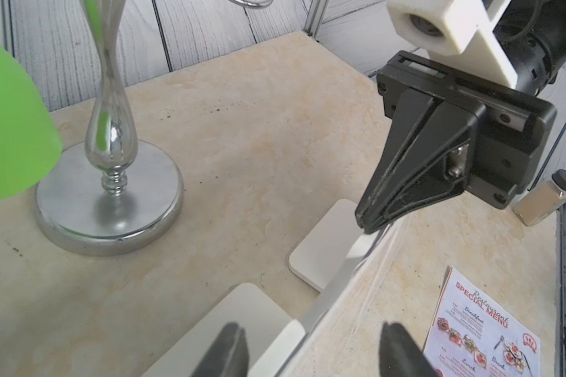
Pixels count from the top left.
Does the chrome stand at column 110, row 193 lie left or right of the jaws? left
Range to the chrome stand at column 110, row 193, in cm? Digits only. 36.4
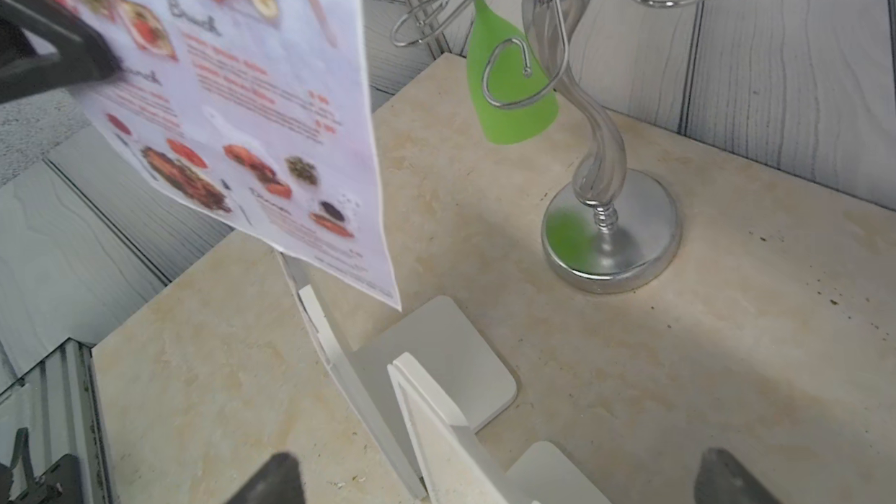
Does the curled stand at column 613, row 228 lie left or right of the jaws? right
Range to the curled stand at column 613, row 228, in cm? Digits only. 50.1
